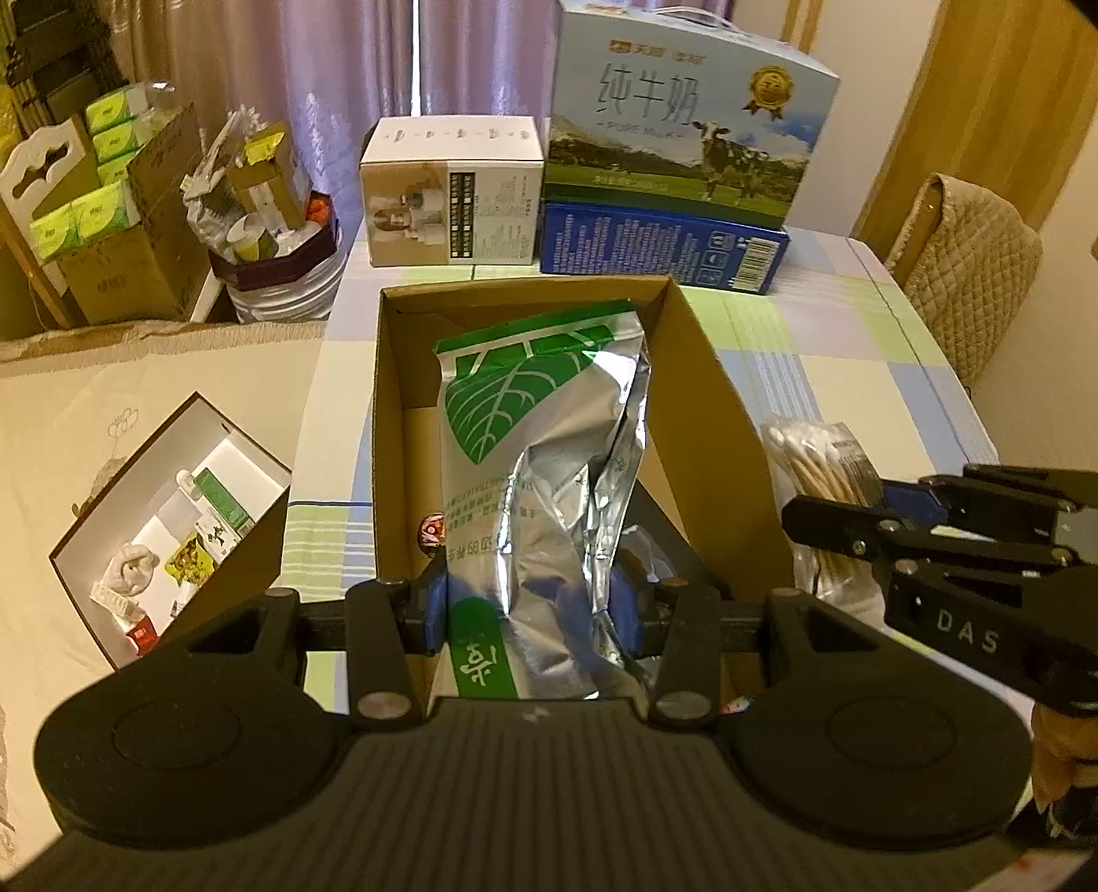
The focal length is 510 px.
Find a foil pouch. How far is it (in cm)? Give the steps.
Location: (543, 398)
Opposite edges: (444, 505), (626, 505)
Apparent span = 626 - 444 = 182 px
True span ≈ 5.2 cm
Distance = focal length · true span / apparent span = 510 · 5.2 / 182 = 14.6 cm
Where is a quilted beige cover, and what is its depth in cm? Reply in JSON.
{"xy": [954, 276], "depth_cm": 65.8}
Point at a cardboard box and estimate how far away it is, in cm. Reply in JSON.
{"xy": [451, 187], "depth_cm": 46.2}
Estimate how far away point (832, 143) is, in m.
0.71
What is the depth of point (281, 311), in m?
0.97
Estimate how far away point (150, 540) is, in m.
0.58
